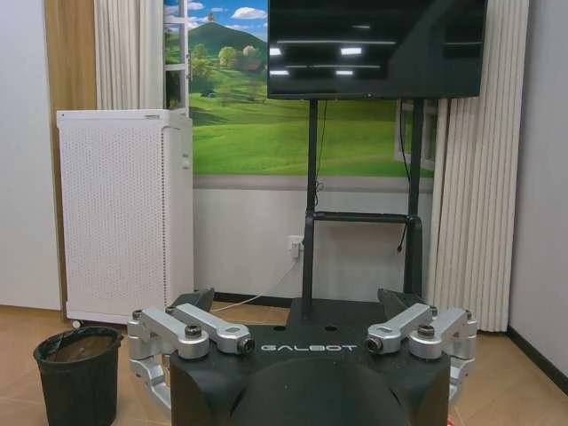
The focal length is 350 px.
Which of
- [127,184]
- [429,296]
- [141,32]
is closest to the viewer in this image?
[127,184]

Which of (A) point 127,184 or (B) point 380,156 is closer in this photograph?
(A) point 127,184

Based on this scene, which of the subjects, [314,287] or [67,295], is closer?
[67,295]

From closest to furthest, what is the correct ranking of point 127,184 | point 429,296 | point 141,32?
1. point 127,184
2. point 429,296
3. point 141,32

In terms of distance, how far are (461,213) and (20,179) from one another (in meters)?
2.153

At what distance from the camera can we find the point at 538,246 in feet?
4.908

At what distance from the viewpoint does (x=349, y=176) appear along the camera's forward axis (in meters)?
1.894

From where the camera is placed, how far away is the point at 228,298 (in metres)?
2.106

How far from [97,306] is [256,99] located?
1348mm

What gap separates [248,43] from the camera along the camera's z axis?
1.900 m

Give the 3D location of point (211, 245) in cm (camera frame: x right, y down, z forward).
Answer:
(-41.0, 17.8, 209.1)

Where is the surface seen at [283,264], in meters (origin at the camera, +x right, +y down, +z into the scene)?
(0.021, 0.286, 2.027)

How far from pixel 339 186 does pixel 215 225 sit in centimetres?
76.1

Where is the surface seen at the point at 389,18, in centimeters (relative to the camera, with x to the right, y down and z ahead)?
(48.5, -87.9, 153.2)

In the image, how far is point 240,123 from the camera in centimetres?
196.4

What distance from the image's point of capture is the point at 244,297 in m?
2.088

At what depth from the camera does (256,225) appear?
2.025 meters

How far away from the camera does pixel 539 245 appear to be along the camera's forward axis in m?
1.489

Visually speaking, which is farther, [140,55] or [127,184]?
[140,55]

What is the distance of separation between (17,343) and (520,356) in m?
2.250

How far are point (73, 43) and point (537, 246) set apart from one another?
7.892ft

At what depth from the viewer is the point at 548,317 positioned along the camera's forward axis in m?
1.419

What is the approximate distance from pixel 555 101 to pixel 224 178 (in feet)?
5.218
